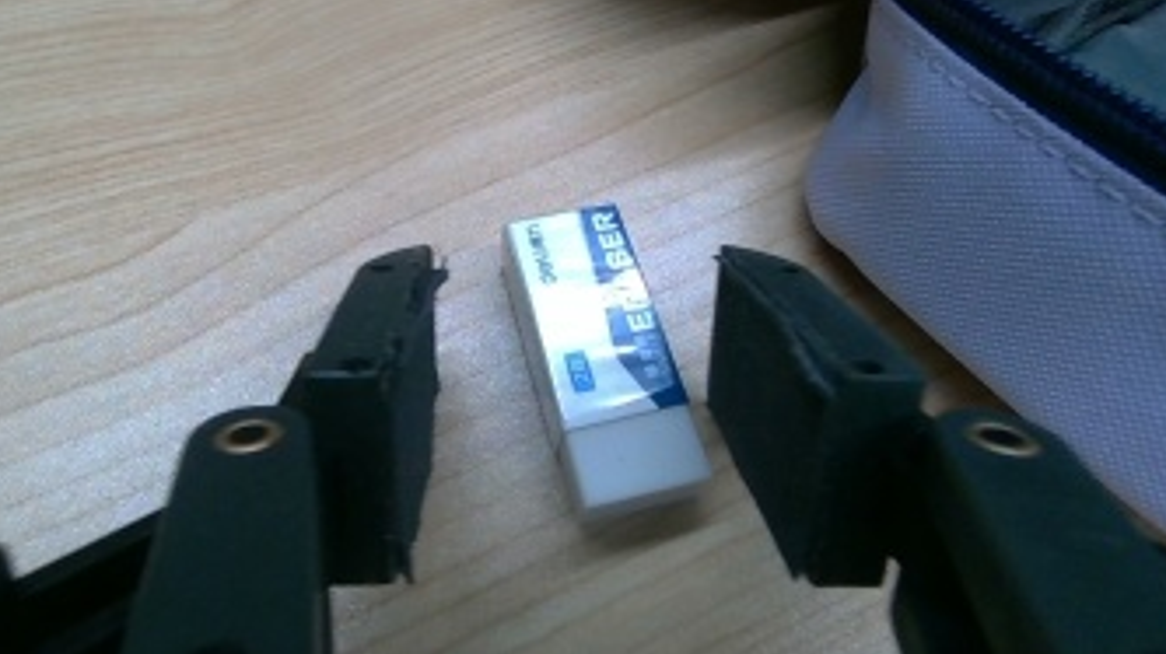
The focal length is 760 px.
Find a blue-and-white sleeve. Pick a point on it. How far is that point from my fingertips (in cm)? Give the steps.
Where the fingertips would meet: pixel (565, 316), depth ≈ 11.4 cm
Blue-and-white sleeve: pixel (600, 354), depth ≈ 10.2 cm
Ahead = object depth - fingertip depth = 10.2 - 11.4 = -1.2 cm
Right of the fingertips ≈ 0.4 cm
Down from the fingertips ≈ 0.4 cm
Straight-line distance = sqrt(ahead^2 + right^2 + down^2) = sqrt((-1.2)^2 + 0.4^2 + 0.4^2) = 1.3 cm
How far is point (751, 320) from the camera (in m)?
0.083
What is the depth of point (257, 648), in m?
0.045
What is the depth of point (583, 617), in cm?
9.6
